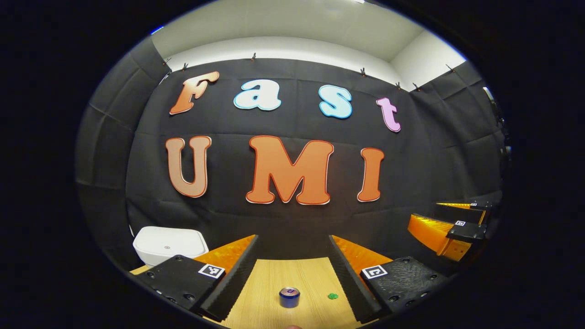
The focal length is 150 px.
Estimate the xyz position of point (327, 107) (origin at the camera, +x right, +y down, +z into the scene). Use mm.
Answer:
(71, -130, 255)

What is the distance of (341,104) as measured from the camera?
0.260 meters

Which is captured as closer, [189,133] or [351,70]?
[189,133]

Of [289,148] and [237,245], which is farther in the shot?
[289,148]

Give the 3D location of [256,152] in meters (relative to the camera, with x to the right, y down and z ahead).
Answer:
(-0.058, -0.027, 0.237)

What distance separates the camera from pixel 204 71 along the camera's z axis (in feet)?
0.762

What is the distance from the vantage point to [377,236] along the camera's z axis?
267 millimetres

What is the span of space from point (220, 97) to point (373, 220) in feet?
1.413

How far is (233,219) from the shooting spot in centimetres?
23.3

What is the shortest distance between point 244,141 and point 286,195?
127mm

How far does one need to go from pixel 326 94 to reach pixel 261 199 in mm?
259

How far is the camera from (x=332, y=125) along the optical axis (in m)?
0.256

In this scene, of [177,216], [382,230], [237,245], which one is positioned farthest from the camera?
[382,230]

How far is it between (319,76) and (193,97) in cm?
27.7

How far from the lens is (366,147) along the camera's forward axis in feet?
0.867

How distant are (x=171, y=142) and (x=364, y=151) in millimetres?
386

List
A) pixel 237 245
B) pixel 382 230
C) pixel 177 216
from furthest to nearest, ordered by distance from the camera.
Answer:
pixel 382 230
pixel 177 216
pixel 237 245

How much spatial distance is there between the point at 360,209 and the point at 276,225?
16.8cm

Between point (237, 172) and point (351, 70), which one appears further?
point (351, 70)

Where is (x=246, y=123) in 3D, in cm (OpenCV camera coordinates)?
(-7.9, -8.7, 23.8)

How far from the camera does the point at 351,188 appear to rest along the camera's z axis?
25.7cm

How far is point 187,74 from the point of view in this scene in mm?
227

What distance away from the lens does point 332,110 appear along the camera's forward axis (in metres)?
0.256
